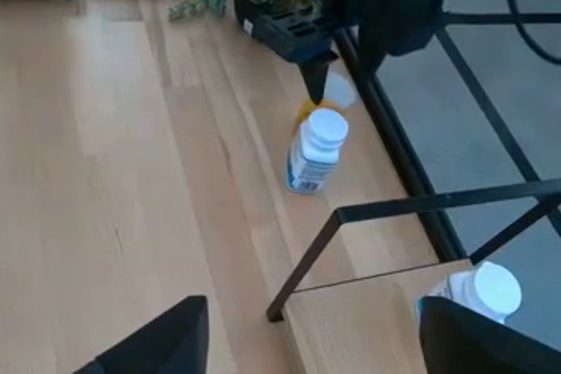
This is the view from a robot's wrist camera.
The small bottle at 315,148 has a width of 0.051 m.
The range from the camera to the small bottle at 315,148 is 0.477 m.
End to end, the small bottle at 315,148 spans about 0.089 m.
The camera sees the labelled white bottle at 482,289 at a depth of 0.367 m.
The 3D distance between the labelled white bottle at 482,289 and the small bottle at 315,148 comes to 0.198 m.
